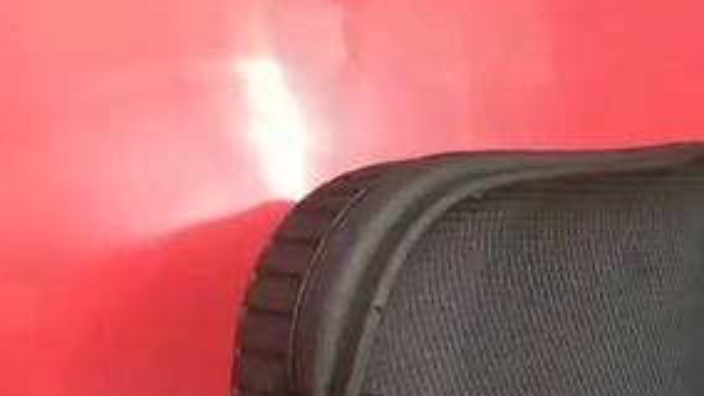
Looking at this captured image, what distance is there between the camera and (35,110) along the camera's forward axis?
20.4cm

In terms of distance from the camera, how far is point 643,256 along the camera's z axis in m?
0.176

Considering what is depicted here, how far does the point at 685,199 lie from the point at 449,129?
0.267 ft

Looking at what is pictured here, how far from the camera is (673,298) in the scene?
178 millimetres

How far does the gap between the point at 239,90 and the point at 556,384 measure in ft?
0.380

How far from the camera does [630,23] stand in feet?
0.886

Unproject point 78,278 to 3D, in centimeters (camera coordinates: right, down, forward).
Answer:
(-7.2, 2.1, 20.3)

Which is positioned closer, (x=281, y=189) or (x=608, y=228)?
(x=608, y=228)

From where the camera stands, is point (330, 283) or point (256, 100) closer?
point (330, 283)

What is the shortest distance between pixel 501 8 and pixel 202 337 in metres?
0.134

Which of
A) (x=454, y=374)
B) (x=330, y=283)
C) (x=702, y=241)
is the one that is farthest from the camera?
(x=702, y=241)

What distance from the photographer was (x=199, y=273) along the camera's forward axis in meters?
0.216

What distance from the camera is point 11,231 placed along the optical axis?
0.198 metres

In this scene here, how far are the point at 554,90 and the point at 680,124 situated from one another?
0.044m

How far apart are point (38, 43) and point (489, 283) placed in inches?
5.15

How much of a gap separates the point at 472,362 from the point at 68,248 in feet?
0.359

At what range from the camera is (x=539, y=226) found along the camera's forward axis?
16.5 centimetres

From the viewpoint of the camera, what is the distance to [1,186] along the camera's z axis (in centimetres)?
19.8

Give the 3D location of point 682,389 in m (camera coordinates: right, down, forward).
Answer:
(0.070, 0.041, 0.178)

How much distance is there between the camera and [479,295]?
15.8 centimetres

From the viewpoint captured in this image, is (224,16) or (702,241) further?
(224,16)

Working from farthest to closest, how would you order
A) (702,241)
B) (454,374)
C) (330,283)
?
(702,241) > (454,374) > (330,283)

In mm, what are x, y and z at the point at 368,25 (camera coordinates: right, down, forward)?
(4, -49, 241)
